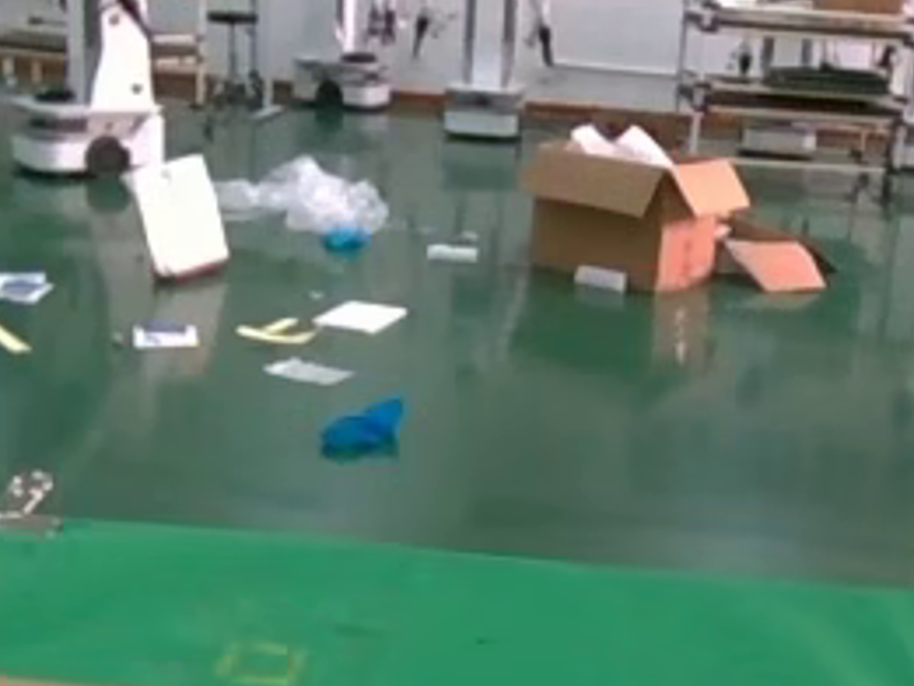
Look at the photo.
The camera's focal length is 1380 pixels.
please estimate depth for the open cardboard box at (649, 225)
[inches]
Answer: 167.8
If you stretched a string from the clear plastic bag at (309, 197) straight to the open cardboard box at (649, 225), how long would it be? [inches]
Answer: 55.6
